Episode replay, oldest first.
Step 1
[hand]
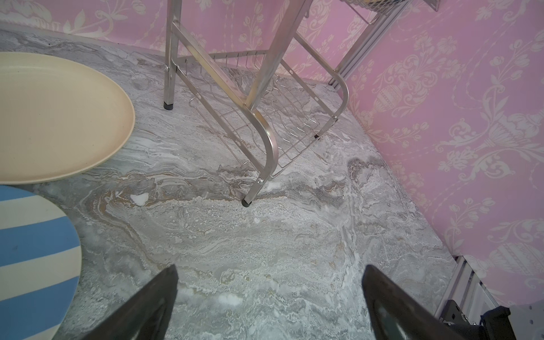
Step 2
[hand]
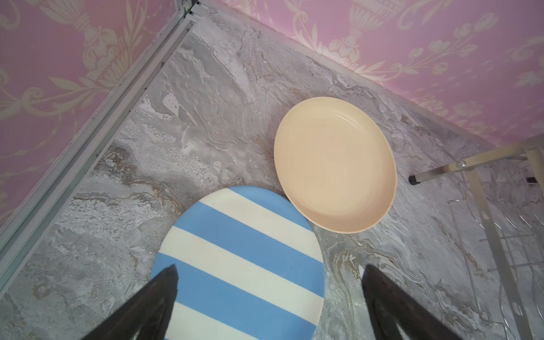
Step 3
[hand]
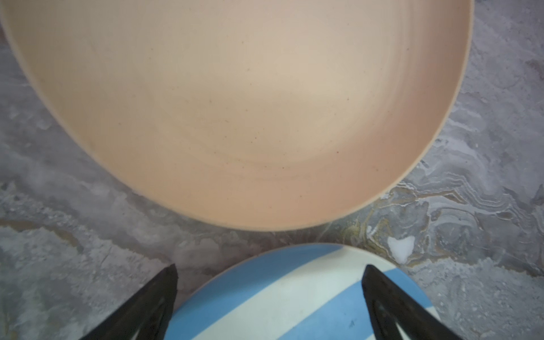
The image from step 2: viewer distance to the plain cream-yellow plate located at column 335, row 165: 0.308 m
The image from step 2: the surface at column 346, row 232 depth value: 0.252 m
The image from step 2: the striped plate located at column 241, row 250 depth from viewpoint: 0.240 m
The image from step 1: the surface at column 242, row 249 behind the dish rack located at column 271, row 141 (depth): 0.062 m
